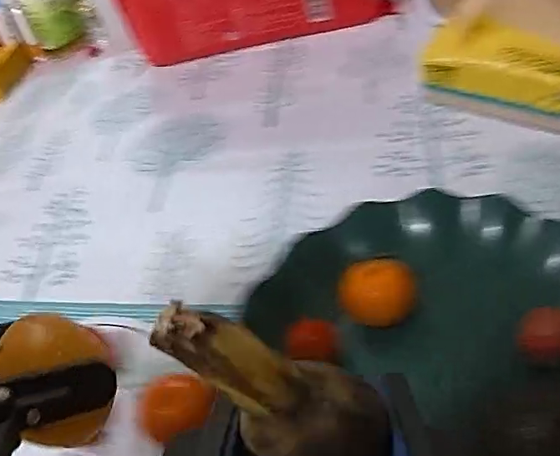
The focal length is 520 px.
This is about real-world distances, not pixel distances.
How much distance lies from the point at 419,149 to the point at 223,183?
156 millimetres

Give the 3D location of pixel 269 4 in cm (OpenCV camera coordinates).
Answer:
(-1.3, -23.5, 50.3)

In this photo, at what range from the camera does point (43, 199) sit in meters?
0.457

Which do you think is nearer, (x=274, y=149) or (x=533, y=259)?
(x=533, y=259)

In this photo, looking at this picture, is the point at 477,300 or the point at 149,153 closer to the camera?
the point at 477,300

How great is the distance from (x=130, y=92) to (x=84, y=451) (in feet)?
1.307

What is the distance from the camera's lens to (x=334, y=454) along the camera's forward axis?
101 millimetres

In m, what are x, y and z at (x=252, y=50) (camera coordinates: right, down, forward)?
(-0.033, -0.197, 0.545)

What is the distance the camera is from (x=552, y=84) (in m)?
0.333

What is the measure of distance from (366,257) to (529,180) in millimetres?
140

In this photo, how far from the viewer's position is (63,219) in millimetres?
430

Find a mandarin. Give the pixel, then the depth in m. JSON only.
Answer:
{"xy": [175, 408], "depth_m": 0.250}

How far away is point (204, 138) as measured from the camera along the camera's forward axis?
0.454 metres

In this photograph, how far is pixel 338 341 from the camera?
0.940ft

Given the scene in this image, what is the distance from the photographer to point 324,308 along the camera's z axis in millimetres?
300

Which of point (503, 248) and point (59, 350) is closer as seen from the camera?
point (59, 350)

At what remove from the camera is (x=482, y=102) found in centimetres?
38.4

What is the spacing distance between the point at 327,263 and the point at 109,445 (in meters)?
0.176
